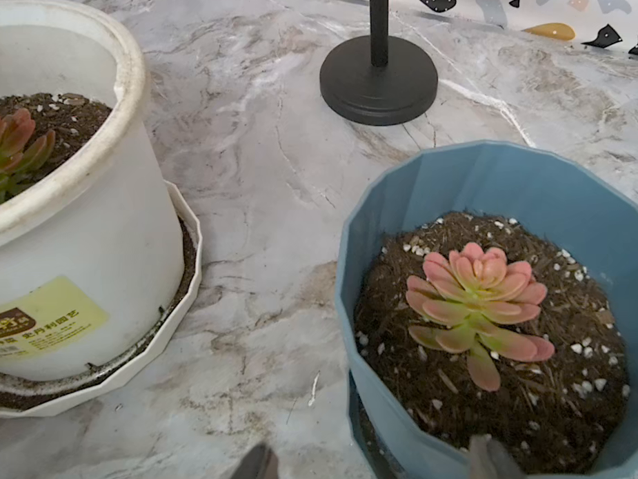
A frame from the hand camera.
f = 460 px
[request] In this photo, does point [27, 432] lie less than 400 mm from the point the shot was taken from?
A. No
B. Yes
[reply] B
[request] How far would I have to move to get from point [27, 432] to point [458, 325] in a straight line?
A. 244 mm
B. 132 mm
[reply] A
[request] point [464, 119] vs point [458, 325], which is further away
A. point [458, 325]
B. point [464, 119]
[reply] B
[request] What's the 3D distance point [513, 442] to point [319, 147]?
A. 268 mm
B. 543 mm
C. 1101 mm
[reply] A
